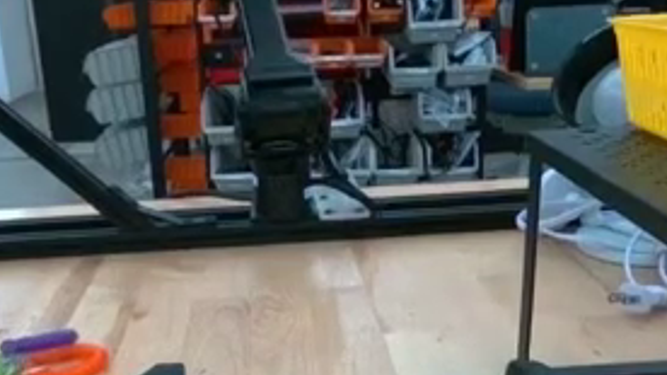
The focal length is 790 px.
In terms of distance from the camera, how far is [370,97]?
2.471 metres

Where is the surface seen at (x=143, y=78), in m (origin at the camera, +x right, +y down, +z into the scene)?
(-0.672, -0.379, 2.736)

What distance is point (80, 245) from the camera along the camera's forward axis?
0.736m

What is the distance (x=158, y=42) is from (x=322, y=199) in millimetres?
2065

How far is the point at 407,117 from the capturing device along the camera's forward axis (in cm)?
245.9

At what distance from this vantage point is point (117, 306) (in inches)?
24.28

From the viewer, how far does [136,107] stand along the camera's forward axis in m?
2.834

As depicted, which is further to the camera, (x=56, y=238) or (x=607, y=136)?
(x=56, y=238)

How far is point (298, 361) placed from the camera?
51.6cm

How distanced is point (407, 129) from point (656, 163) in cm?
212.0

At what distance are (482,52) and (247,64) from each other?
67.91 inches

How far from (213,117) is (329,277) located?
208.9cm

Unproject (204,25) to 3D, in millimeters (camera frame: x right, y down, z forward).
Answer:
(-432, -529, 2596)

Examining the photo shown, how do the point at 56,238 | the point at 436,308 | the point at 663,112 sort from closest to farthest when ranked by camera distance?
the point at 663,112, the point at 436,308, the point at 56,238

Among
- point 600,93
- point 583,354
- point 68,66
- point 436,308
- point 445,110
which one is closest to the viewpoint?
point 583,354

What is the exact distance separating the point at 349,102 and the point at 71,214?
1.681 meters

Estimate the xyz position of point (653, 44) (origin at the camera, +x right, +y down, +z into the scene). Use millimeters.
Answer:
(151, -67, 391)

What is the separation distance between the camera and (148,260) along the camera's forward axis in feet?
2.357

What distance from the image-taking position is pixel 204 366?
1.677ft

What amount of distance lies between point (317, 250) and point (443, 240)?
0.119m

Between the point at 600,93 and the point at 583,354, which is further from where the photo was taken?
the point at 600,93

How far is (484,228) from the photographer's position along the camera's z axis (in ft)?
2.518

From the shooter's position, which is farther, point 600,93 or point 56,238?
point 56,238
